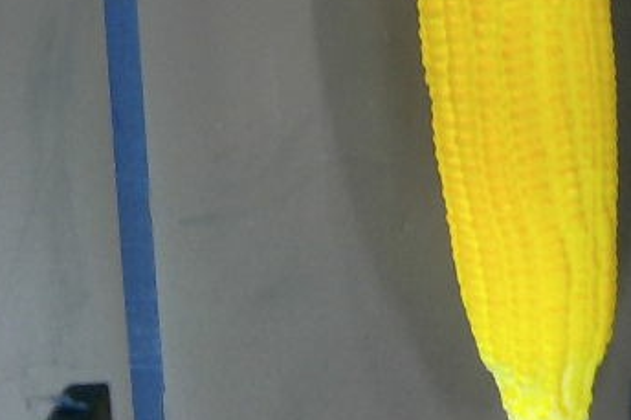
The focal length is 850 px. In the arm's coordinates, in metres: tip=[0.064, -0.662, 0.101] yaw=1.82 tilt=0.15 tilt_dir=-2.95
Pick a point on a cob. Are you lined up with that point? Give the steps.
Cob: pixel (520, 127)
Spot straight below the gripper: (341, 294)
Error right in the image ≈ 0.045 m
Error up in the image ≈ 0.050 m
Image right, in the arm's axes = (cos(yaw), sin(yaw)) = (cos(1.82), sin(1.82)) = (-0.247, 0.969)
Image up, in the arm's axes = (-sin(yaw), cos(yaw)) = (-0.969, -0.247)
Move = error right × image right + error up × image up = 0.045 × (-0.247, 0.969) + 0.050 × (-0.969, -0.247) = (-0.060, 0.031) m
New position = tip + move = (0.064, -0.662) + (-0.060, 0.031) = (0.004, -0.631) m
Length of the move = √((-0.060)² + 0.031²) = 0.068 m
Lined up (within 0.02 m)? 0.068 ≥ 0.02, so no
